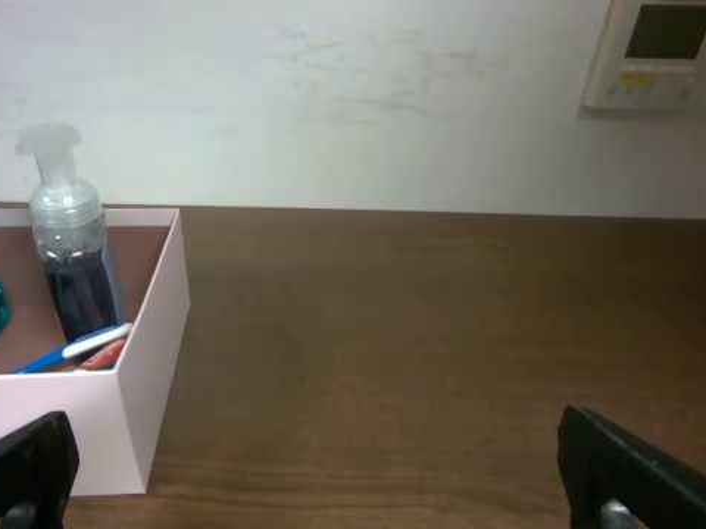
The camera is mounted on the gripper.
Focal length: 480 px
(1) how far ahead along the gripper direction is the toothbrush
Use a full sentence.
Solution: Measured along the approach axis, the fingertips are short of the toothbrush by 20.8 cm.
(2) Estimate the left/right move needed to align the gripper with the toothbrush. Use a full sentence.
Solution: Compared with the fingertips, the toothbrush sits off to the side by 14.6 cm left.
